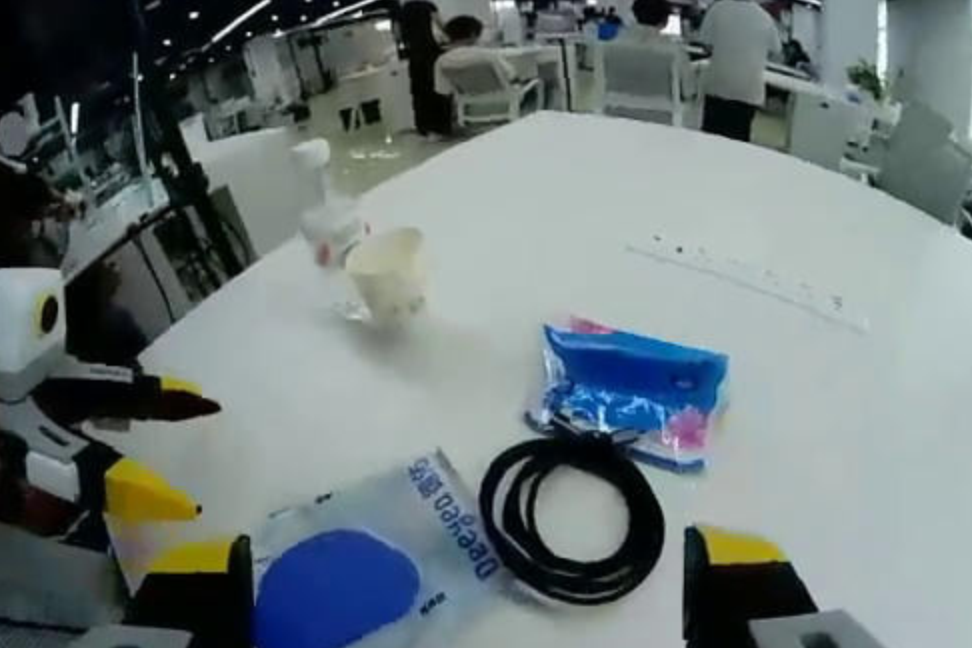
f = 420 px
Q: How much jaw opening does the white paper cup at x=385, y=267 require, in centimetres? A rough figure will do. Answer in a sentence.
A: The white paper cup at x=385, y=267 has a width of 6 centimetres.
Q: If I drew a straight line from the blue-and-white package at x=611, y=381 to the white paper cup at x=385, y=267, how long would it be, in centimetres? A rough figure will do. Answer in a sentence.
A: Taking depth into account, the blue-and-white package at x=611, y=381 and the white paper cup at x=385, y=267 are 19 centimetres apart.
Q: Is it the white paper cup at x=385, y=267 or the blue-and-white package at x=611, y=381 that's closer to the camera? Answer in a sentence.
A: The nearer to the camera, of the white paper cup at x=385, y=267 and the blue-and-white package at x=611, y=381, is the blue-and-white package.
